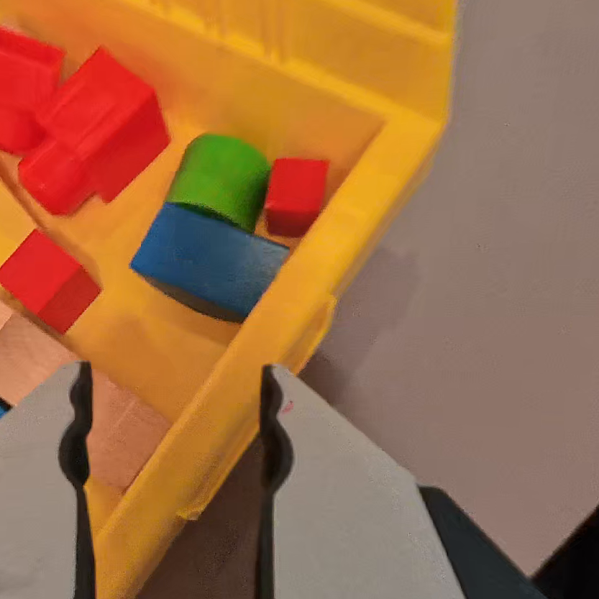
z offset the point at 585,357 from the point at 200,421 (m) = 0.06
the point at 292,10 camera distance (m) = 0.19
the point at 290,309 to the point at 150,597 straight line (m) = 0.11
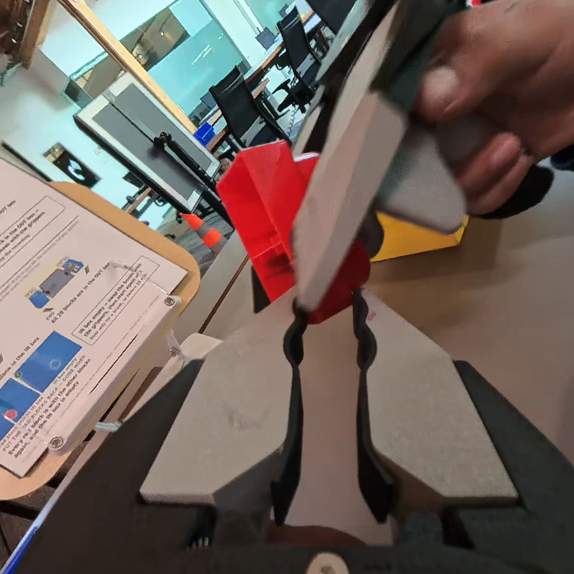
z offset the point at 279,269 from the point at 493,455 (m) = 0.07
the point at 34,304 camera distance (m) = 0.46
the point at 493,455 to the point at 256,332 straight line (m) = 0.07
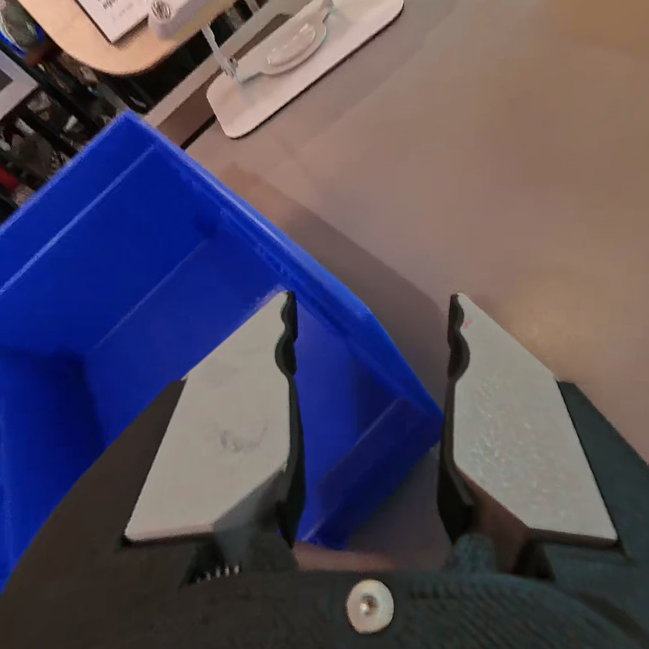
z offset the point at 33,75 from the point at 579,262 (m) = 0.48
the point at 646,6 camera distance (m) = 0.24
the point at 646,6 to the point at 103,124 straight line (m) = 2.59
